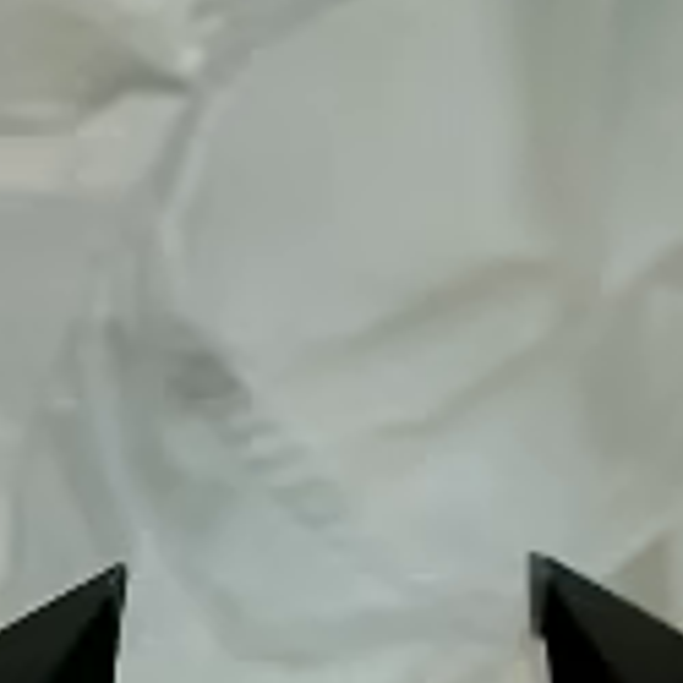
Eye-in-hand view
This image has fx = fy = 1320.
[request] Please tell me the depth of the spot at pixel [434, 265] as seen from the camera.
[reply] Approx. 14.7 in
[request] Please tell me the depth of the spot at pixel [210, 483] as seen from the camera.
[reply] Approx. 13.5 in
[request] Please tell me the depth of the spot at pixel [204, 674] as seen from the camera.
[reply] Approx. 12.8 in
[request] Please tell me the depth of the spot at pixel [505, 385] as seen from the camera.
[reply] Approx. 14.8 in
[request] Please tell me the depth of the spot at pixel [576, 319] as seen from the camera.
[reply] Approx. 15.1 in
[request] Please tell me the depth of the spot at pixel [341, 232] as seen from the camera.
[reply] Approx. 14.6 in
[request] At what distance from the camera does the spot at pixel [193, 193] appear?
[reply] Approx. 14.5 in
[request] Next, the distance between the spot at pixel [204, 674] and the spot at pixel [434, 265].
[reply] Approx. 5.2 in
